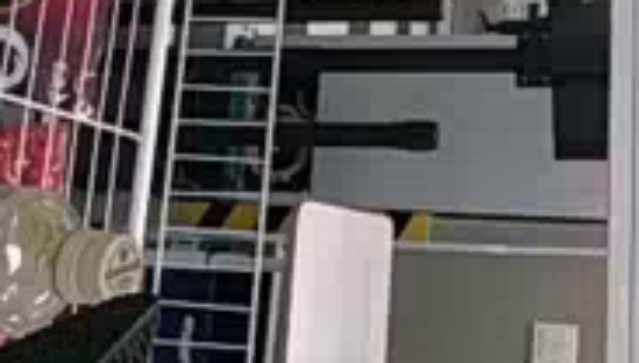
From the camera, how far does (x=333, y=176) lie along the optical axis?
7.796ft

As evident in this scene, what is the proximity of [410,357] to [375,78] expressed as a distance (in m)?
0.849

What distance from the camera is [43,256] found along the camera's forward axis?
32.6 cm

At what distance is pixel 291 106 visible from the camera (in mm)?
2428

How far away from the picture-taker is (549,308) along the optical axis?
80.12 inches

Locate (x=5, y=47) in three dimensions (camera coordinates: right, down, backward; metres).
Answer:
(-0.219, -0.097, -0.575)

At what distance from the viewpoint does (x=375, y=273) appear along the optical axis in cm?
162.4

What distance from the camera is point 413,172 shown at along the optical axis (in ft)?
7.467

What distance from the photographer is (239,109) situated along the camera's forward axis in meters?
2.418

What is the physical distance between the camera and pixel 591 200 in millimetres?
2071

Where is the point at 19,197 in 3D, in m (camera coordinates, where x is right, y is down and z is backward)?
(-0.119, 0.005, -0.334)

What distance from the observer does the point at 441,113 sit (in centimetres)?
227.2

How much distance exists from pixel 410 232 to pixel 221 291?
22.62 inches

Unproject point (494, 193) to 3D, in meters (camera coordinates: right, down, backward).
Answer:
(0.512, 0.036, -2.178)
